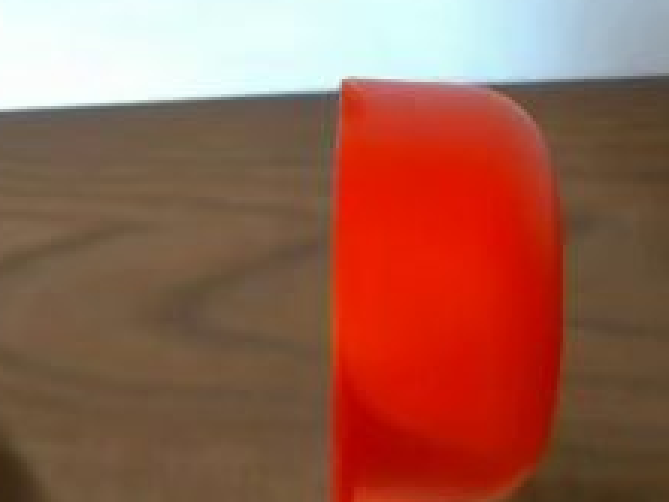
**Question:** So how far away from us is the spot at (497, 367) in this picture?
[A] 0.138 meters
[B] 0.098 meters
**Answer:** [B]

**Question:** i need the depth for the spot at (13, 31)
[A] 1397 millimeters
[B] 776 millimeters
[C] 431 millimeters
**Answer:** [C]

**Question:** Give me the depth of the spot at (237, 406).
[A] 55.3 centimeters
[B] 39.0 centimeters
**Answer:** [B]

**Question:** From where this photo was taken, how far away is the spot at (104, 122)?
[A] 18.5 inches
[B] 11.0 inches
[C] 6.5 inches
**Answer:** [A]

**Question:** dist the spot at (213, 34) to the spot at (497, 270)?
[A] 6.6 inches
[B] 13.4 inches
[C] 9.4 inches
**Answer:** [B]

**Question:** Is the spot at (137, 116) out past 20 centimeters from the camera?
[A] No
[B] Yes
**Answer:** [B]

